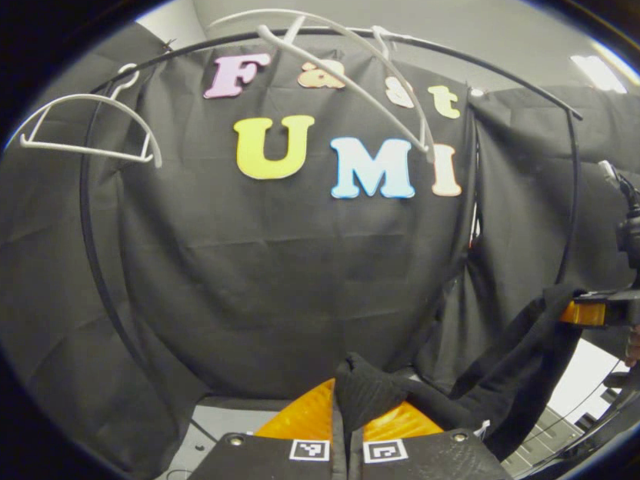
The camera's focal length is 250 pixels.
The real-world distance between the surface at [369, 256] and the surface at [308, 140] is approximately 52 centimetres.
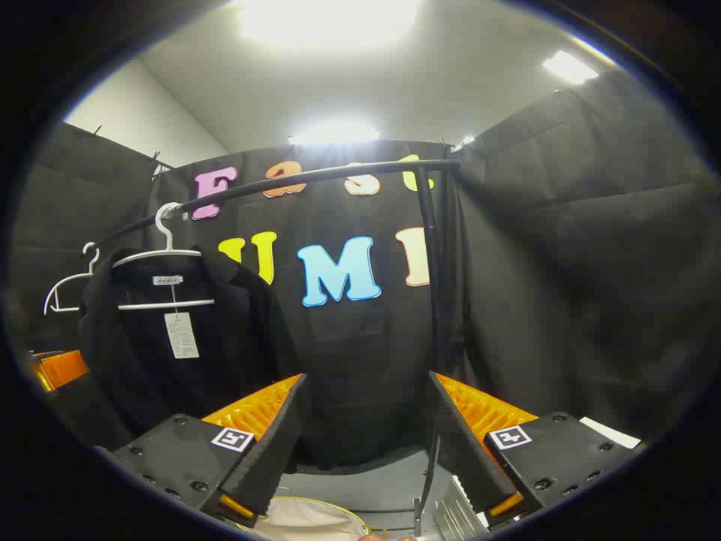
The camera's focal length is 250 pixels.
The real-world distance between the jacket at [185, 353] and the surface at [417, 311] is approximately 92 centimetres.
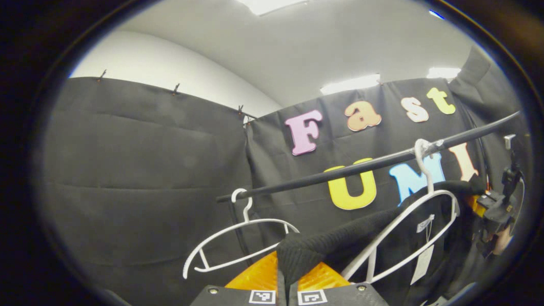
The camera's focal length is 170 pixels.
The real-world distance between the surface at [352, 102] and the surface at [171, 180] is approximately 129 centimetres.
